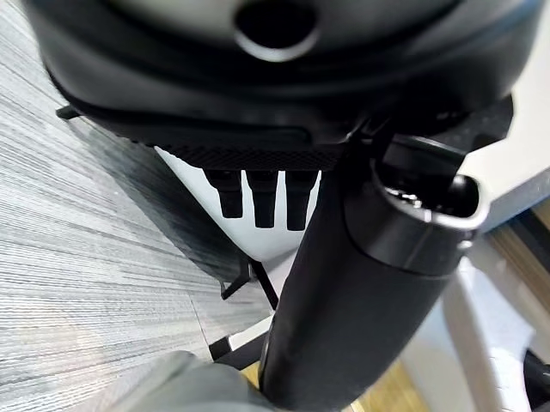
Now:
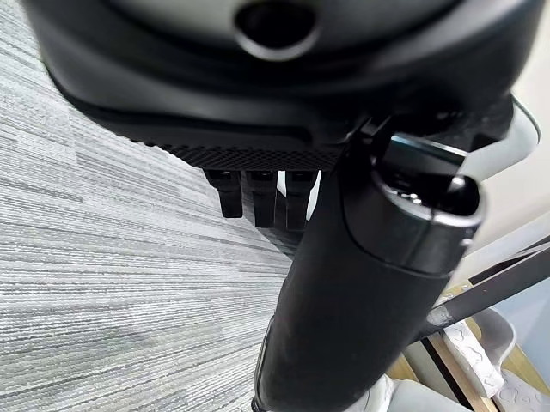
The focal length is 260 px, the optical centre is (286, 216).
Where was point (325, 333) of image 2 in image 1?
on the gripper
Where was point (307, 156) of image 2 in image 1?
on the gripper
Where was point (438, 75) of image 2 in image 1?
on the gripper
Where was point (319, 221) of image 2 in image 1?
on the gripper
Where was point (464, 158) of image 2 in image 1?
on the gripper
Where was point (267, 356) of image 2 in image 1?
on the gripper
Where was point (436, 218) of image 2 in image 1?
on the gripper
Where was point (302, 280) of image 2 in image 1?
on the gripper
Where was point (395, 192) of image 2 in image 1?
on the gripper
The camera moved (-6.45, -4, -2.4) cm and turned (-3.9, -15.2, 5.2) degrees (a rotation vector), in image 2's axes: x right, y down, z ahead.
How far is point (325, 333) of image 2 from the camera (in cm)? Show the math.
Same point in image 1: it moves with the camera, so can't triangulate
Depth by eye ≈ 7.7 cm
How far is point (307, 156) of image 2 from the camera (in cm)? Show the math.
Same point in image 1: it moves with the camera, so can't triangulate
Depth by eye ≈ 7.0 cm
